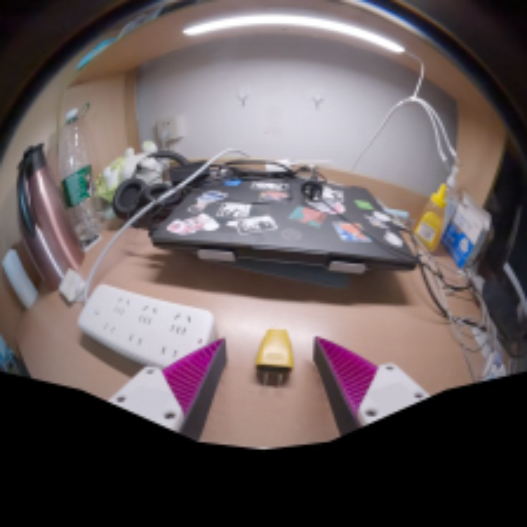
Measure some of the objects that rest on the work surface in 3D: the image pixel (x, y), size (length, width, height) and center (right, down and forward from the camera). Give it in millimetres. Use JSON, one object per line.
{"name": "yellow plug adapter", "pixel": [274, 356], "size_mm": [44, 31, 24], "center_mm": [10, 88, 181]}

